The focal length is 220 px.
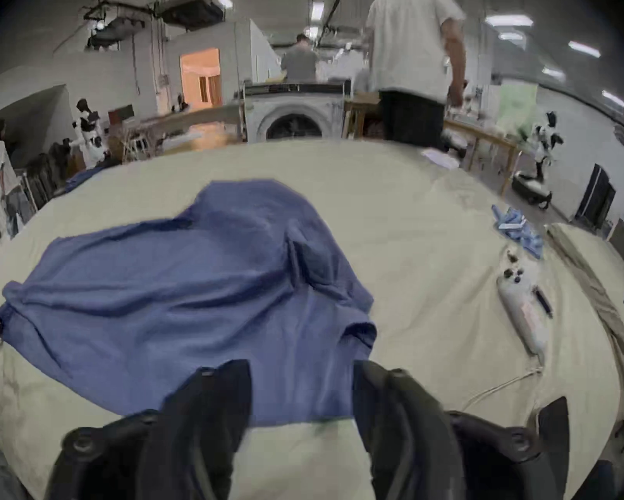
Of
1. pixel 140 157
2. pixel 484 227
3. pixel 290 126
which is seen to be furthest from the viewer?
pixel 140 157

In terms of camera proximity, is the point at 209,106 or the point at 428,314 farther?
the point at 209,106

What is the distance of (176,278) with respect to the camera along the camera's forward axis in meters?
0.215

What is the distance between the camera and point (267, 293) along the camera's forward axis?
0.677 ft

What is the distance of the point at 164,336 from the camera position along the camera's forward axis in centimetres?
16.1

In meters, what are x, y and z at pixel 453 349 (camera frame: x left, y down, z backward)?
(-0.141, 0.094, -0.173)

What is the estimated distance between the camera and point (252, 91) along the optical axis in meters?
1.043

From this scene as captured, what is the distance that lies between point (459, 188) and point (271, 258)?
0.567 m

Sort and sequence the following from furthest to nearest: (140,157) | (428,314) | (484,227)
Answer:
(140,157) → (484,227) → (428,314)

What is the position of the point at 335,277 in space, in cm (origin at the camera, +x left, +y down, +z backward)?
(-2.4, 2.8, -22.1)

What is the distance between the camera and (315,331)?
0.183 metres

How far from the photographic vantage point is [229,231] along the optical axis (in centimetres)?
26.9

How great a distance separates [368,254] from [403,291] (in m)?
0.068

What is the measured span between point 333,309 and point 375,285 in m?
0.065

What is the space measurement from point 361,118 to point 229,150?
935 millimetres

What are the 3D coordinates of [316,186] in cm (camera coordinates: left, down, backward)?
(-0.9, -12.8, -43.5)

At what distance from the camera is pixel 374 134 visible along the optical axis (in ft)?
5.891

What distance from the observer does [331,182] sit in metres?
0.453

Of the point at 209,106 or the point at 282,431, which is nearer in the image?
the point at 282,431

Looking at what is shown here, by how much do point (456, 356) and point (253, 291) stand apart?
20.8 centimetres

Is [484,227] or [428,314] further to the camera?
[484,227]

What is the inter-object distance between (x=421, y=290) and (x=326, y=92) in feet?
4.194

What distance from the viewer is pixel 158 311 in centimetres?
17.5
